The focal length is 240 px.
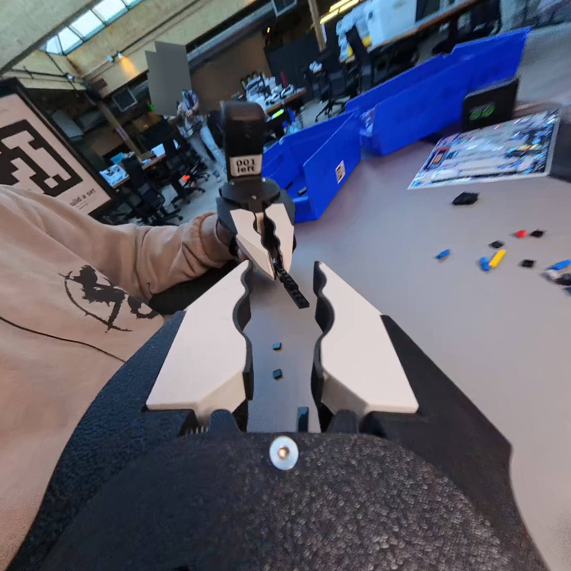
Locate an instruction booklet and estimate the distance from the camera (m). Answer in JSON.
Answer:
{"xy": [491, 151], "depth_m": 0.374}

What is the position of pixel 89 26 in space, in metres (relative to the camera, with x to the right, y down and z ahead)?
(-3.970, -5.246, 4.849)

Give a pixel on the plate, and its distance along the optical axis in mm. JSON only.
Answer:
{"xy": [292, 290], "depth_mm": 191}

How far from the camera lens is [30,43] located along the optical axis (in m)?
3.579

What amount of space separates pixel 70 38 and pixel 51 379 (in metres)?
8.062

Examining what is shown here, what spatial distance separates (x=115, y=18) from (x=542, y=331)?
8237 millimetres

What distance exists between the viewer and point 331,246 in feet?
1.217

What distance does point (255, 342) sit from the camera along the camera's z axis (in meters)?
0.289

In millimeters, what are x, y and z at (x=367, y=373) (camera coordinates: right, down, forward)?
(24, 26, 71)

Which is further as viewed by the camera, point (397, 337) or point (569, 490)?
point (569, 490)

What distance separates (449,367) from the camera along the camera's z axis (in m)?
0.187

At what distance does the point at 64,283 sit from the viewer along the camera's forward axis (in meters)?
0.300

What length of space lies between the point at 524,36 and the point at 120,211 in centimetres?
456.1

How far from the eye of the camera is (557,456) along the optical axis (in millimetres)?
134

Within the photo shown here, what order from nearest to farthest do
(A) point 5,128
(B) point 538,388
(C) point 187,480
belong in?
(C) point 187,480 → (B) point 538,388 → (A) point 5,128

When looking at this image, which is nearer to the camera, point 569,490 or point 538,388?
point 569,490

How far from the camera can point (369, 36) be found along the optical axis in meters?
3.643

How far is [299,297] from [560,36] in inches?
193.61

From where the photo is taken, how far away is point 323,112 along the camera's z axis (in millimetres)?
4997
